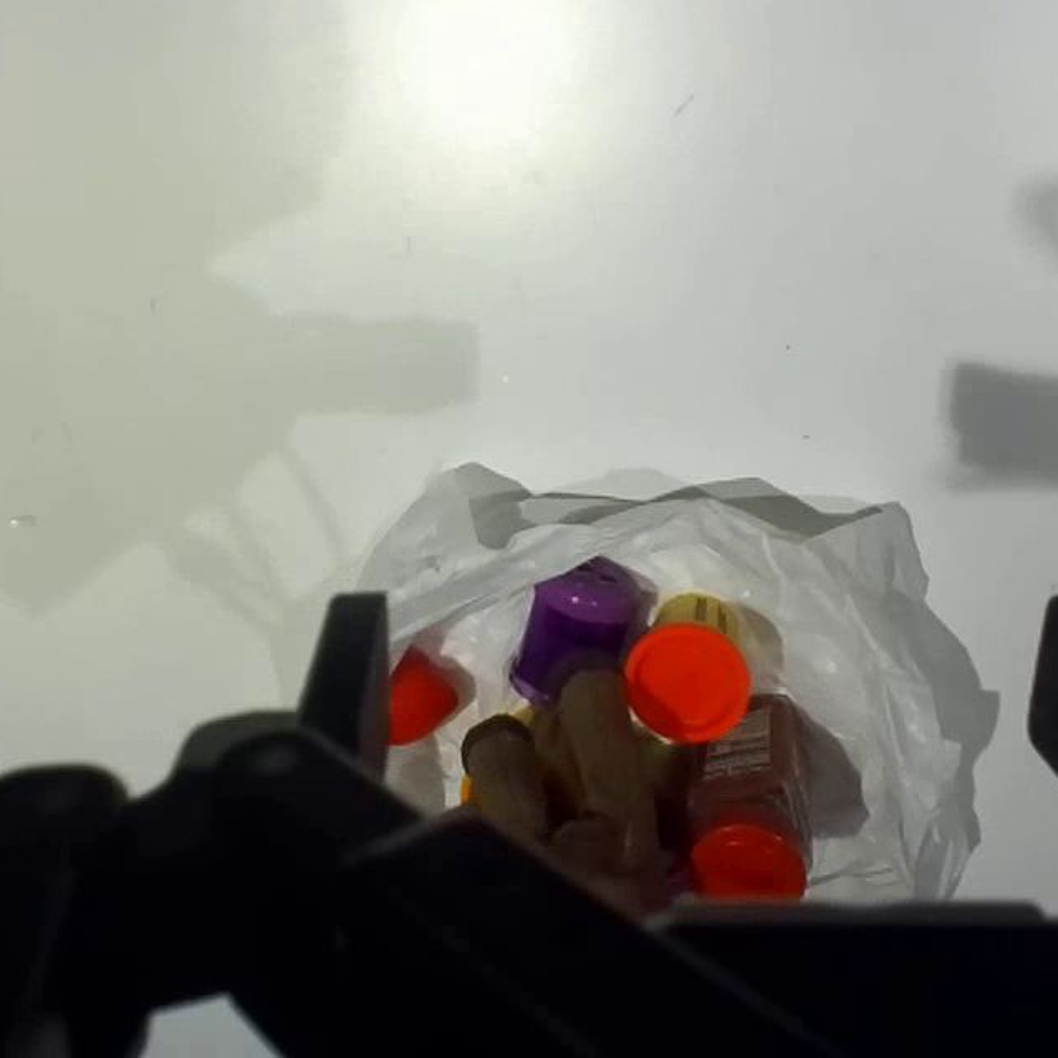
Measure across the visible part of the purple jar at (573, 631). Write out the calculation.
Real size ≈ 4.2 cm
Edges: (529, 618), (622, 646)
Size in the image = sqrt((622 - 529)^2 + (646 - 618)^2) = 97 px
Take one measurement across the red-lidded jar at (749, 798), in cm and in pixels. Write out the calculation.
Real size ≈ 4.6 cm
Edges: (687, 798), (807, 798)
Size in the image = 807 - 687 = 120 px
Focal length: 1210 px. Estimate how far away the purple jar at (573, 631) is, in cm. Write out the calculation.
Depth = focal length * real size / size in the image = 1210 * 4.2 / 97 = 52.4 cm
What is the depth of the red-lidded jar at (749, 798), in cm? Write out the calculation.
Depth = focal length * real size / size in the image = 1210 * 4.6 / 120 = 46.4 cm
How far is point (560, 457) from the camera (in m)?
0.54
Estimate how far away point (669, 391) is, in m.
0.52
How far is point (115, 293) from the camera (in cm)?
56.8
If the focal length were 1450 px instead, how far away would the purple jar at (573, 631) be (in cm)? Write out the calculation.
Depth = focal length * real size / size in the image = 1450 * 4.2 / 97 = 62.8 cm
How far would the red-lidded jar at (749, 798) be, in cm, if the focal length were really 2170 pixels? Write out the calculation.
Depth = focal length * real size / size in the image = 2170 * 4.6 / 120 = 83.2 cm
